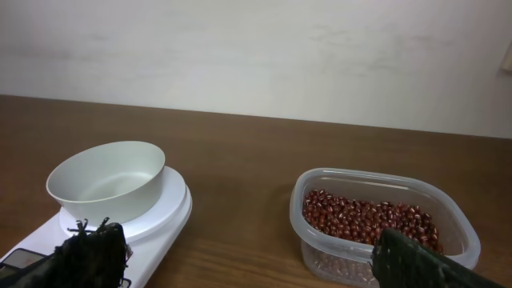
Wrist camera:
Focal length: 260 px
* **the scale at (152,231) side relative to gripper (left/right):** Left.
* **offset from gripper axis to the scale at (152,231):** Left 110 mm, down 130 mm.
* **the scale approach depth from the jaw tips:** 141 mm.
